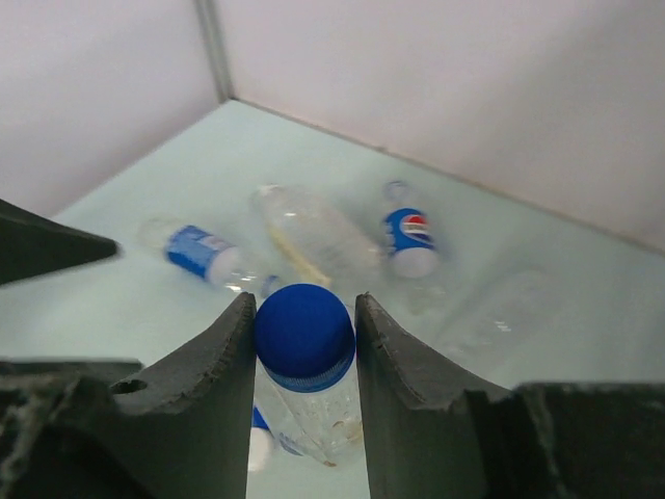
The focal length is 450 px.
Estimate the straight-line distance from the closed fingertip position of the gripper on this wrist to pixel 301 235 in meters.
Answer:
0.427

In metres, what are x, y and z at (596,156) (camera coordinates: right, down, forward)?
(0.342, -0.121, 0.594)

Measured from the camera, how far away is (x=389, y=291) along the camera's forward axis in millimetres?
573

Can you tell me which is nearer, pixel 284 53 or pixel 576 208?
pixel 576 208

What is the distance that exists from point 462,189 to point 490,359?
29.9cm

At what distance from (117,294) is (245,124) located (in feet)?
1.399

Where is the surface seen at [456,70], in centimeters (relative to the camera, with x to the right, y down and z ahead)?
(17.2, -24.9, 63.0)

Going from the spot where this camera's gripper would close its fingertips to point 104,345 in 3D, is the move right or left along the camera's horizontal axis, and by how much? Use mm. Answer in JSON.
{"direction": "left", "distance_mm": 276}

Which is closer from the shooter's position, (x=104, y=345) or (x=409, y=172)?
(x=104, y=345)

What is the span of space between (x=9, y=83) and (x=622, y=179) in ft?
2.808

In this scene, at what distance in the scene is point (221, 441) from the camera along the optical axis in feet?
0.278

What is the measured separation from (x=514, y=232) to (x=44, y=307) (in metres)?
0.660

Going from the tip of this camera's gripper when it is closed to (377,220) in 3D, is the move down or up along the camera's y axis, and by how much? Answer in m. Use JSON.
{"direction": "up", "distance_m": 0.060}

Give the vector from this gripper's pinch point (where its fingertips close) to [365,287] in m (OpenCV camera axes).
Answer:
(0.049, 0.029, 0.407)

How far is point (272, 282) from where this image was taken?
539 mm

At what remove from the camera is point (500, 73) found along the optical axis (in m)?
0.598

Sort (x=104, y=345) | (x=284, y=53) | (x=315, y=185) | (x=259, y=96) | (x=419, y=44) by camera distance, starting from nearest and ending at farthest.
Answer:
(x=104, y=345), (x=419, y=44), (x=315, y=185), (x=284, y=53), (x=259, y=96)

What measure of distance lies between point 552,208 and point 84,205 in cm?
74.1

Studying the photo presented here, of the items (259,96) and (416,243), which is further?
(259,96)

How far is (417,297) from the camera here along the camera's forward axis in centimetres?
55.8

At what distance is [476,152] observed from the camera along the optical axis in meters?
0.692

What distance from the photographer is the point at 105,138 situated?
2.551 ft

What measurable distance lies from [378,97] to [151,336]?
50.3 cm

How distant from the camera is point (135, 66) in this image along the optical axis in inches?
30.26

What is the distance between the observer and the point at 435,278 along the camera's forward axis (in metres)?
0.561

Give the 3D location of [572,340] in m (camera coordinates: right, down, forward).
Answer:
(0.273, 0.104, 0.524)

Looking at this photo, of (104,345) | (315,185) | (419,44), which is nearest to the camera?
(104,345)
